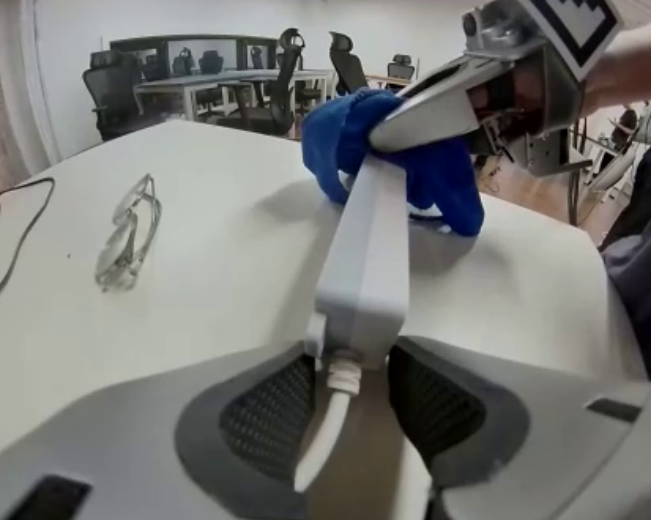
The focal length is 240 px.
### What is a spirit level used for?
It is used to check whether a surface is perfectly horizontal or vertical.

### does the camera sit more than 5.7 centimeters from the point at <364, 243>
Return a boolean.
true

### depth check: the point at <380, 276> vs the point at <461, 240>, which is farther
the point at <461, 240>

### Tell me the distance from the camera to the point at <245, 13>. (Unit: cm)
255 centimeters

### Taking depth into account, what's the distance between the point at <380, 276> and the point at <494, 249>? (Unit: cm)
15 centimeters

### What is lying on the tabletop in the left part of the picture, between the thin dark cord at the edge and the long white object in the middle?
A pair of eyeglasses

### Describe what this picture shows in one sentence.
Two grippers meet over a white table, one with blue fabric at its jaws and the other around a long white object with a cord, with a pair of glasses to the left and office chairs behind.

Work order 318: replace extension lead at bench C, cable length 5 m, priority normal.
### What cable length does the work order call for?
5 m

